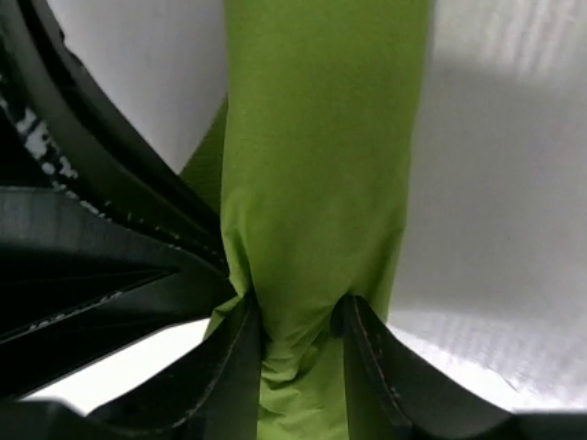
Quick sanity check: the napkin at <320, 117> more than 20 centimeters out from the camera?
No
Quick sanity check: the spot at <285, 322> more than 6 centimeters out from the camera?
Yes
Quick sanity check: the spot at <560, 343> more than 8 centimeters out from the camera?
Yes
